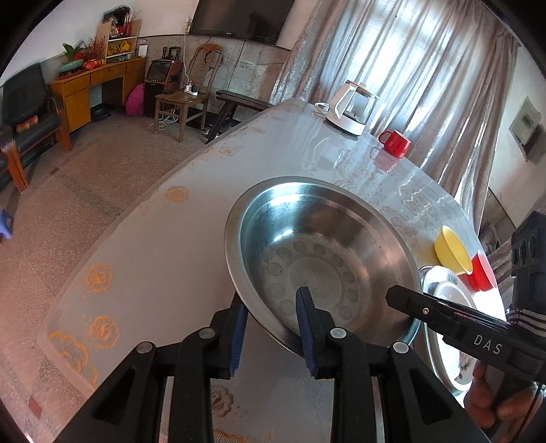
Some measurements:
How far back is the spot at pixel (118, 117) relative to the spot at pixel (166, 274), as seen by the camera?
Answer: 1.538 metres.
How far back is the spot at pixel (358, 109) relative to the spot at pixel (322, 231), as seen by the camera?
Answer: 0.319 metres.
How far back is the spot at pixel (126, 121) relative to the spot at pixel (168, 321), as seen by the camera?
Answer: 1.539 metres.
